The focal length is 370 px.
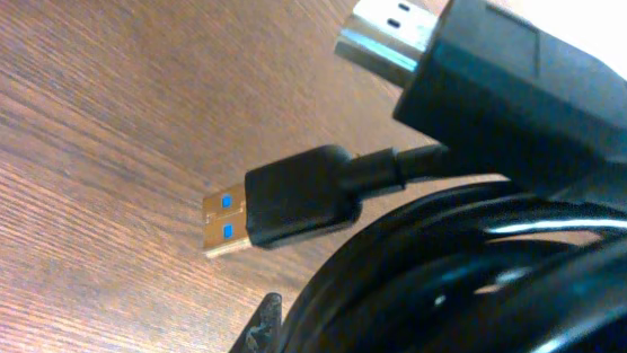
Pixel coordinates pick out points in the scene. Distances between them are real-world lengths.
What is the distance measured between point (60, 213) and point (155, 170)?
1.84 inches

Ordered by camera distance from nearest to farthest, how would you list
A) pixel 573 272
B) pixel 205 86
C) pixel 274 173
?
pixel 573 272 → pixel 274 173 → pixel 205 86

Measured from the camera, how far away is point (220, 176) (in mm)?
217

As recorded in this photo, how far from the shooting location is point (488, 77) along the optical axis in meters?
0.073

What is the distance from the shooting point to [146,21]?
0.637 feet

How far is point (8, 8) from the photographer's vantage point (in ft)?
0.528

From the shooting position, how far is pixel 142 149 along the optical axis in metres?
0.191

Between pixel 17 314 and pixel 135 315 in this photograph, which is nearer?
pixel 17 314

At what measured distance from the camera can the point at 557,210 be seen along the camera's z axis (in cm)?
8.3

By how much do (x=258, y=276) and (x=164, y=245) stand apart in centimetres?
6.3

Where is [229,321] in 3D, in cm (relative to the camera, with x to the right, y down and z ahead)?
(-5.0, 8.7, 21.8)

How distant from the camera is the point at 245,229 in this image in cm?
12.1

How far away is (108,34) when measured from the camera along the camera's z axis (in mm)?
184

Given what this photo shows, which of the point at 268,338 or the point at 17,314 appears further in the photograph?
the point at 17,314

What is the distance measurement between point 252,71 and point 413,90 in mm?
170

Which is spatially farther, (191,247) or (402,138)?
(402,138)

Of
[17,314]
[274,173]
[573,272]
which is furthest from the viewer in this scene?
[17,314]

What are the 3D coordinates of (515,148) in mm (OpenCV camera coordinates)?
(43, -6, 78)

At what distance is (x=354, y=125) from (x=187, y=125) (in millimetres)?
127

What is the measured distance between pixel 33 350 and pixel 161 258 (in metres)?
0.065

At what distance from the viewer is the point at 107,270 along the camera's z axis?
0.181m

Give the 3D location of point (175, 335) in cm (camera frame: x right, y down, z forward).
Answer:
(-7.6, 8.8, 19.9)

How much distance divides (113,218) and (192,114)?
69mm
